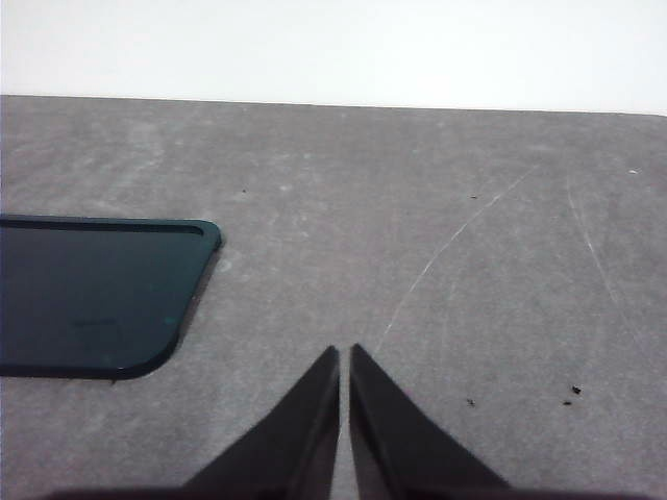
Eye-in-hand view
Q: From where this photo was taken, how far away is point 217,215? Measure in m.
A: Looks like 0.417 metres.
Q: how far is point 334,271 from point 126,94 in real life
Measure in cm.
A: Close to 51.0 centimetres.
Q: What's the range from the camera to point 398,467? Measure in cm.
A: Approximately 7.0 centimetres.
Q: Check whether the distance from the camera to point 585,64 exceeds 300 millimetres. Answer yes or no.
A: yes
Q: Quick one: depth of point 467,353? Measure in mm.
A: Depth: 285 millimetres.
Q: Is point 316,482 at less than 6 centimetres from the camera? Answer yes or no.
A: no
